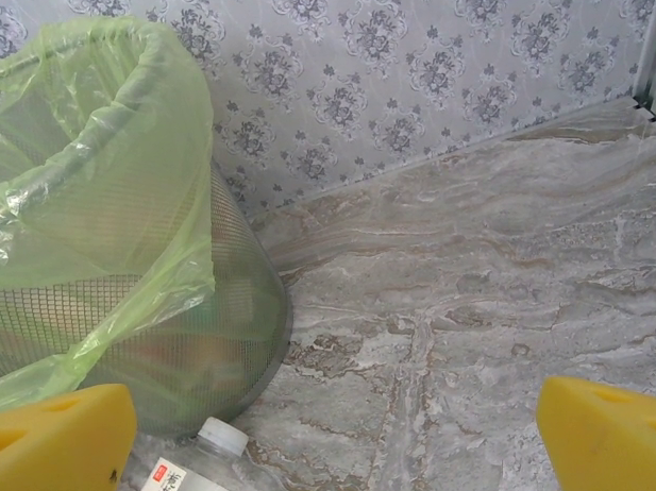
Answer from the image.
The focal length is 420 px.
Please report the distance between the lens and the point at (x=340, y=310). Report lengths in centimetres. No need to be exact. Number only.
43
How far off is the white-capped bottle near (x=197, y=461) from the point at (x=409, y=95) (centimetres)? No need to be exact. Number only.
44
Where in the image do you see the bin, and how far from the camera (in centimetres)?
(x=96, y=200), 20 cm
